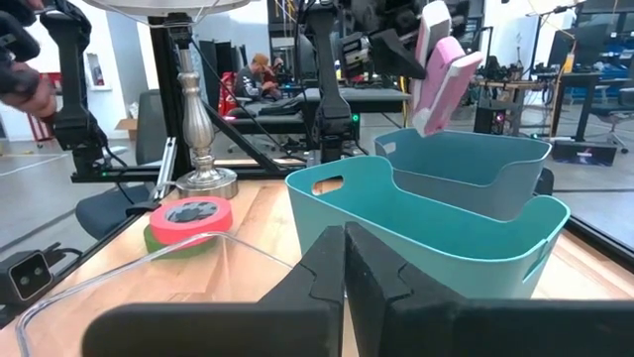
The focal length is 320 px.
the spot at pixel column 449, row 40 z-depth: 0.35 m.
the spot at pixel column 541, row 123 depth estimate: 4.41 m.
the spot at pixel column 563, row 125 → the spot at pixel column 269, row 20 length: 4.74 m.
